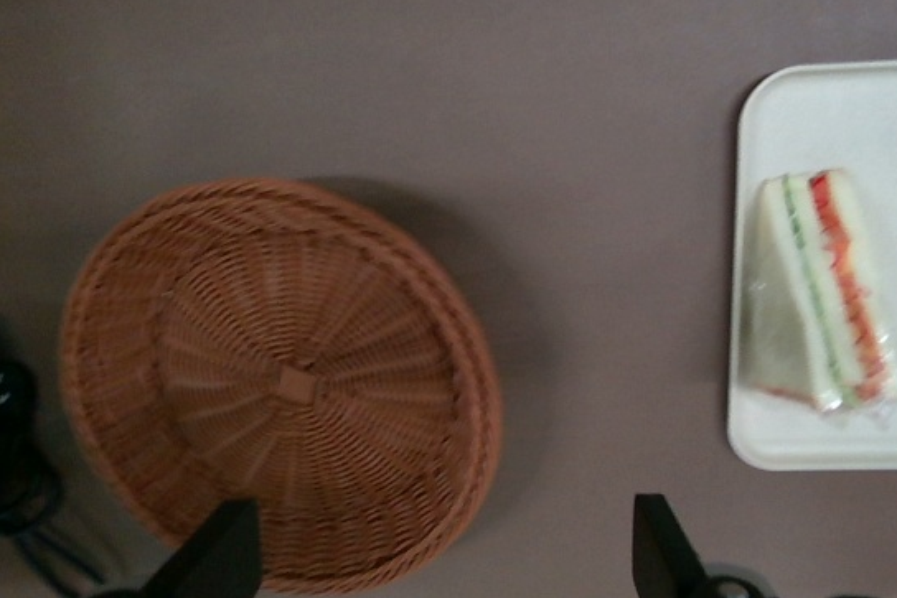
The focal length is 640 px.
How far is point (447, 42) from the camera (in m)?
0.392
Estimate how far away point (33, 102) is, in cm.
42.5
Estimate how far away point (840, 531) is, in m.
0.463
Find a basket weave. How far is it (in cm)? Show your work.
Location: (267, 348)
Opposite edges: (75, 289), (491, 476)
Span in the image = sqrt((491 - 75)**2 + (476 - 289)**2) = 456 px
True span ~ 28.7 cm
Depth = focal length * true span / span in the image = 640 * 28.7 / 456 = 40.3 cm
